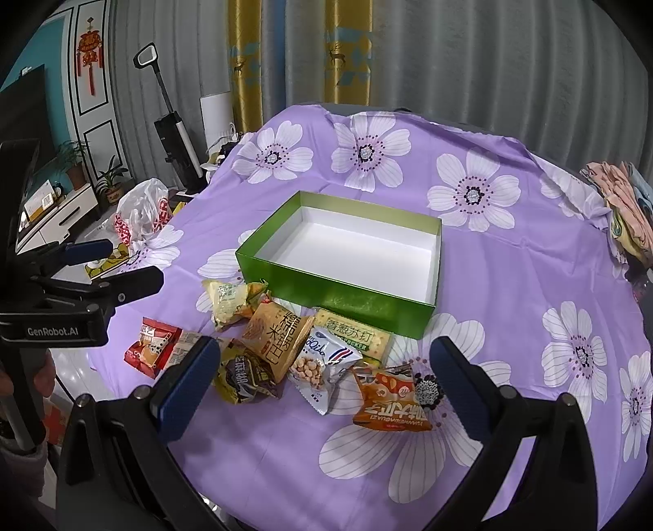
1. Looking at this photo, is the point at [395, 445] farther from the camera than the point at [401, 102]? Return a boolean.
False
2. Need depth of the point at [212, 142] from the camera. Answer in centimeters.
106.1 cm
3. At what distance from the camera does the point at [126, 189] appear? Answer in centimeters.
169.6 cm
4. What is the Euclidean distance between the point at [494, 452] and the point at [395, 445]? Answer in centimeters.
21.3 cm
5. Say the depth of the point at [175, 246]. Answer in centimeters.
44.4 cm
